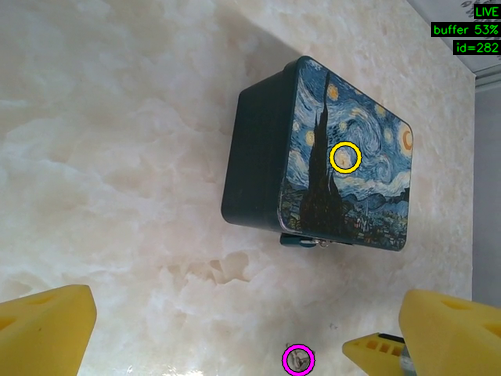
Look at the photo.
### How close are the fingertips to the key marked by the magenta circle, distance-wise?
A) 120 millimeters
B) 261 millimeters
B)

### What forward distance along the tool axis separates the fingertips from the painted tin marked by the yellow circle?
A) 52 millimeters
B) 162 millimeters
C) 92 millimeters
B)

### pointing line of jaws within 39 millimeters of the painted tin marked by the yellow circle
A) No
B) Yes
A)

